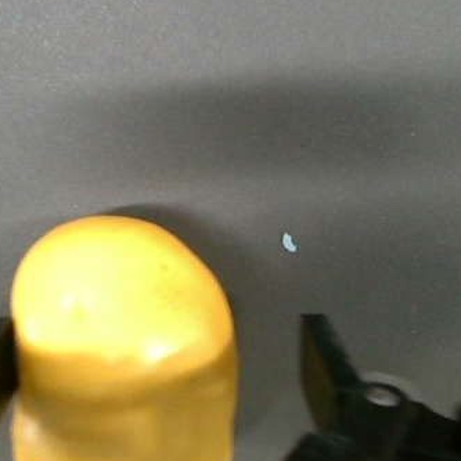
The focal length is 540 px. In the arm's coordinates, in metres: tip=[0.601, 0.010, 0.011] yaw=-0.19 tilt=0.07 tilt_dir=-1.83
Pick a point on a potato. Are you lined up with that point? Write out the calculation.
Potato: at (123, 349)
Where the gripper would land: (160, 355)
Error right in the picture ~ -0.006 m
Error up in the picture ~ 0.021 m
Picture right, in the arm's axes = (cos(yaw), sin(yaw)) = (cos(-0.19), sin(-0.19)) = (0.982, -0.189)
Picture up, in the arm's axes = (-sin(yaw), cos(yaw)) = (0.189, 0.982)
Move = error right * picture right + error up * picture up = -0.006 * (0.982, -0.189) + 0.021 * (0.189, 0.982) = (-0.002, 0.022) m
New position = tip + move = (0.601, 0.010) + (-0.002, 0.022) = (0.599, 0.032) m
Length of the move = sqrt((-0.002)**2 + 0.022**2) = 0.022 m
Lined up (within 0.02 m)? 0.022 >= 0.02, so no
